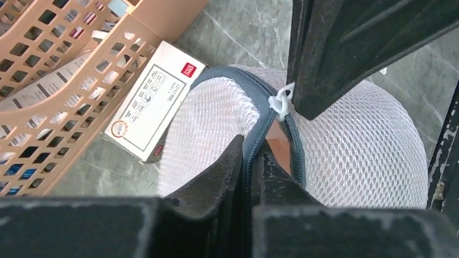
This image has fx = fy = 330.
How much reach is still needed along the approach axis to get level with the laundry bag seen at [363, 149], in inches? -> 0.5 in.
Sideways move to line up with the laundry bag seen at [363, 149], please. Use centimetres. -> Right by 5.9 cm.
